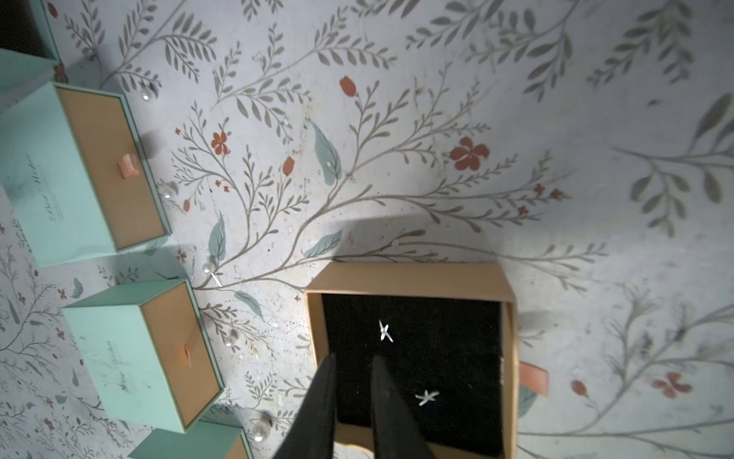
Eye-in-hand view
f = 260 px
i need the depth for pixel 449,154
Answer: approximately 11.7 cm
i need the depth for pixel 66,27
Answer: approximately 17.1 cm
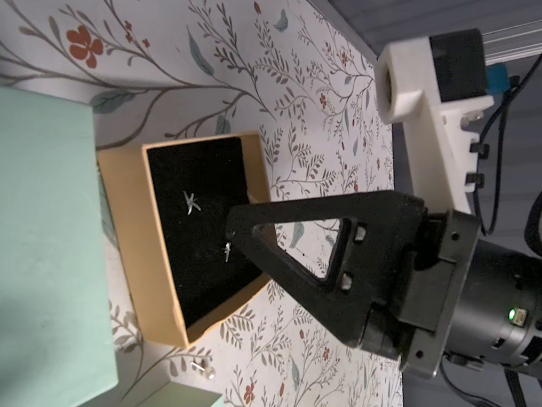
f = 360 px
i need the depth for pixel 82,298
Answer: approximately 11.9 cm
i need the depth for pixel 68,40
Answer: approximately 16.0 cm
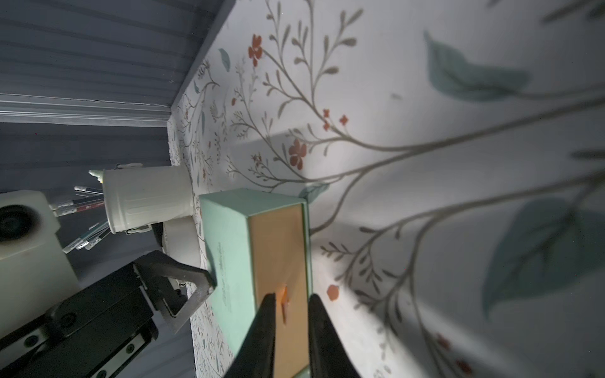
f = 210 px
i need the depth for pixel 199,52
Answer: approximately 30.0 cm
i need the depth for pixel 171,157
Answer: approximately 51.5 cm
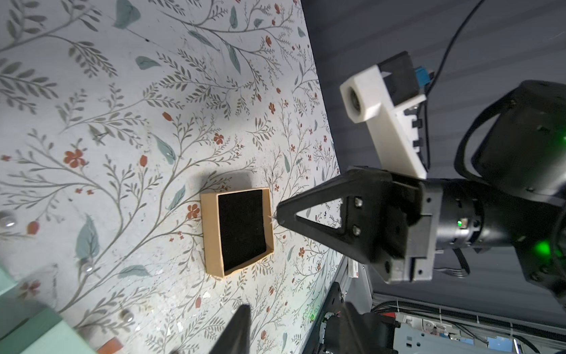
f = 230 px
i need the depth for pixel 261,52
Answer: approximately 37.4 cm
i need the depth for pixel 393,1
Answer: approximately 44.5 cm
